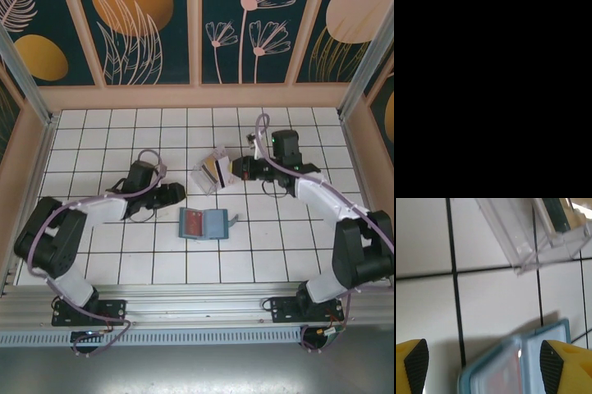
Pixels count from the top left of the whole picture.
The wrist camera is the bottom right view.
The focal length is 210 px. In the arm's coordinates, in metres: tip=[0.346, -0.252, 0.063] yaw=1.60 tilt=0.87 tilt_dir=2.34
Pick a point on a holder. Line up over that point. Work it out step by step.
Holder: at (498, 216)
Spot straight below the gripper: (429, 331)
Gap right in the picture ≈ 0.061 m
Gap up in the picture ≈ 0.090 m
Picture right, in the arm's axes = (cos(yaw), sin(yaw)) = (cos(1.60), sin(1.60)) = (-0.029, 1.000)
Picture up, in the arm's axes = (-sin(yaw), cos(yaw)) = (-1.000, -0.029)
Move = gap right × picture right + gap up × picture up = 0.061 × (-0.029, 1.000) + 0.090 × (-1.000, -0.029) = (-0.092, 0.058) m
Goal = tip + move = (0.346, -0.252) + (-0.092, 0.058) = (0.254, -0.194) m
Distance to move = √((-0.092)² + 0.058²) = 0.109 m
Lined up before the move (within 0.02 m)? 0.109 ≥ 0.02, so no
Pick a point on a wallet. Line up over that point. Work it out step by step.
Wallet: at (516, 375)
Spot straight below the gripper: (429, 331)
Gap right in the picture ≈ 0.086 m
Gap up in the picture ≈ -0.050 m
Picture right, in the arm's axes = (cos(yaw), sin(yaw)) = (cos(1.60), sin(1.60)) = (-0.029, 1.000)
Picture up, in the arm's axes = (-sin(yaw), cos(yaw)) = (-1.000, -0.029)
Move = gap right × picture right + gap up × picture up = 0.086 × (-0.029, 1.000) + (-0.050) × (-1.000, -0.029) = (0.048, 0.087) m
Goal = tip + move = (0.346, -0.252) + (0.048, 0.087) = (0.394, -0.165) m
Distance to move = √(0.048² + 0.087²) = 0.099 m
Lined up before the move (within 0.02 m)? 0.099 ≥ 0.02, so no
